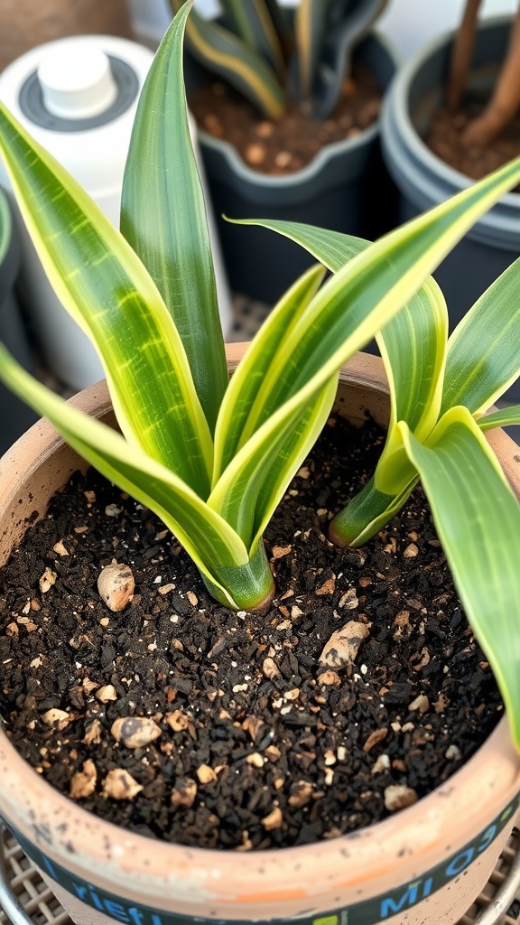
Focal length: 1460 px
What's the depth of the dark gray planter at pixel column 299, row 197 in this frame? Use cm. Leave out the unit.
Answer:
85.8
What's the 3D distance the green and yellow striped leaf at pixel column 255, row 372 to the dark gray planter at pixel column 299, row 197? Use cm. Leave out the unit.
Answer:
30.7
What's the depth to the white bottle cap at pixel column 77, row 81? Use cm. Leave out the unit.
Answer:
78.4
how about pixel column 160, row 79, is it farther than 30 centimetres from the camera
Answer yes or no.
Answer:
yes
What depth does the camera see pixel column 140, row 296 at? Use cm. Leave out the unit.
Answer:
58.2
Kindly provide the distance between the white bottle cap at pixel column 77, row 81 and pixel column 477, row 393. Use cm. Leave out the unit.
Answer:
30.8
